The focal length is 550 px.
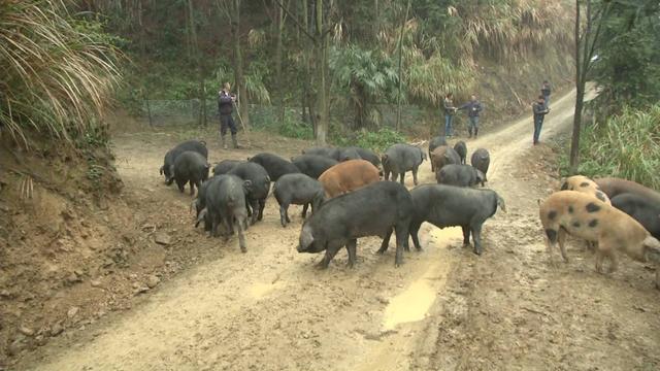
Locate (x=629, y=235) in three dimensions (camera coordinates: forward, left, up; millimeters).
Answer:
(7297, -3963, -662)

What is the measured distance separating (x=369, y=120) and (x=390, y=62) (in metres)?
2.50

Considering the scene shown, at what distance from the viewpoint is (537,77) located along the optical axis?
31.1 m

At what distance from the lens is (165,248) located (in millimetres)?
8289

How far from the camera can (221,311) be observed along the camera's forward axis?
247 inches

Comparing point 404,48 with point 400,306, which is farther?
point 404,48

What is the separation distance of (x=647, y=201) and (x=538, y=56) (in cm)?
2613

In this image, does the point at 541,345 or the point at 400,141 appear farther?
the point at 400,141

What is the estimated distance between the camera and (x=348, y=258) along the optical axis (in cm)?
791

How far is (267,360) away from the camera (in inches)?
208

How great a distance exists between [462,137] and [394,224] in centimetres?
1509

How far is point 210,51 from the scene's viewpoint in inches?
925

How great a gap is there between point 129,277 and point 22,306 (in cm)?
143

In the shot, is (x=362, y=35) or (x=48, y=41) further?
(x=362, y=35)

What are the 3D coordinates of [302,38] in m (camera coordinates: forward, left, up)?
(22.48, 1.11, 5.99)

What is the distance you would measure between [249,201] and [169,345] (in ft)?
14.2

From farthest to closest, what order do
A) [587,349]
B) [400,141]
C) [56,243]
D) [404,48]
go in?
[404,48]
[400,141]
[56,243]
[587,349]

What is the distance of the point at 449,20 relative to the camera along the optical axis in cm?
2528

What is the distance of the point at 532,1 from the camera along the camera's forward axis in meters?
29.7

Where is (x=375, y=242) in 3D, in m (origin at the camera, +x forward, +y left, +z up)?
(8.82, -0.73, -0.92)

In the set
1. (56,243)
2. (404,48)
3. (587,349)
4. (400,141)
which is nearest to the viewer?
(587,349)

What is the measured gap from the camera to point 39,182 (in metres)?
6.89

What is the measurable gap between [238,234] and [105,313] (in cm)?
239
